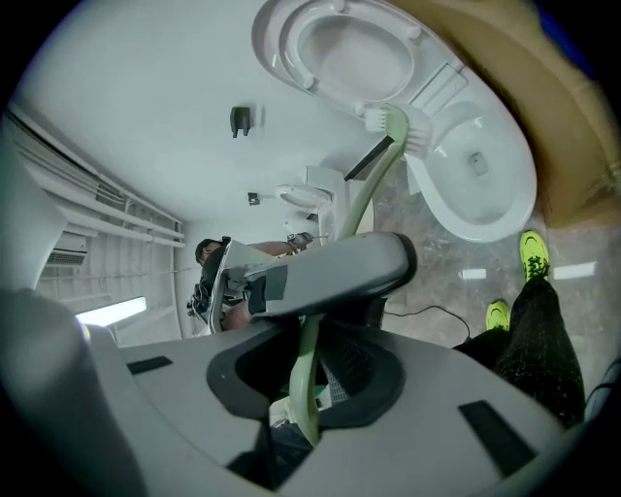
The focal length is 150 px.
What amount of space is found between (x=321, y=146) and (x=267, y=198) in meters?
1.118

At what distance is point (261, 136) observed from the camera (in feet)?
2.950

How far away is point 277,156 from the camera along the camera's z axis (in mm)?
1149

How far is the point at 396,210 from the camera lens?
103.4 centimetres

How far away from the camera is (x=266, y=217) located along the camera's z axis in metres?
2.687

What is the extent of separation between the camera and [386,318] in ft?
3.632

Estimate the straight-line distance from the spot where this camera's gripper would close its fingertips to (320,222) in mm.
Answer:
1351

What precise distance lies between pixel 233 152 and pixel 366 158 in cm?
118.4

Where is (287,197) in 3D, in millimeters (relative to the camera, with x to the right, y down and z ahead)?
(-197, -439, 1250)

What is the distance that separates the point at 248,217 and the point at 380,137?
240.3 centimetres

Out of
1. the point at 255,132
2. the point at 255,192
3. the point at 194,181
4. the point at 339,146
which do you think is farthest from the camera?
the point at 255,192

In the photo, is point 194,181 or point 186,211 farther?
point 186,211

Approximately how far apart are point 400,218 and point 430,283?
0.515 m

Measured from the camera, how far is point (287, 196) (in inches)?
48.07

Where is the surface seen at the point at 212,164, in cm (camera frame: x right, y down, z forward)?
(-89.8, -75.9, 109.4)

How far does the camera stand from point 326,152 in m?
1.145

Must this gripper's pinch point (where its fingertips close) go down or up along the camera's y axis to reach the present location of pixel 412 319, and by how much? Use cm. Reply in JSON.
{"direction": "down", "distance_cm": 47.1}

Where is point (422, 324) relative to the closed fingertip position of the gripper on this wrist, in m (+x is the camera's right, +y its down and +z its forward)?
(0.774, 0.475, 0.680)

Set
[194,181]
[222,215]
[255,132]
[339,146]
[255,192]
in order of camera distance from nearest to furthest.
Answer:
[255,132] → [339,146] → [194,181] → [255,192] → [222,215]

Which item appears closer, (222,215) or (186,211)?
(186,211)

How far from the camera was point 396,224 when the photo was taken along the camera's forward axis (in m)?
1.047

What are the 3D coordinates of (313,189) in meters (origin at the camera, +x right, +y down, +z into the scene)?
(0.030, -0.448, 1.098)

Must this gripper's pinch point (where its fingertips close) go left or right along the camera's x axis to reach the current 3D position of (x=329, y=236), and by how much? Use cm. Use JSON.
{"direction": "right", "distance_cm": 17.4}

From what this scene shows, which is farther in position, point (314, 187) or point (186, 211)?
point (186, 211)

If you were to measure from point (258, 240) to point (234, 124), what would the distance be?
2297 millimetres

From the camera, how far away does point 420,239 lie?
84.8 centimetres

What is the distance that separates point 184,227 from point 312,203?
2831 millimetres
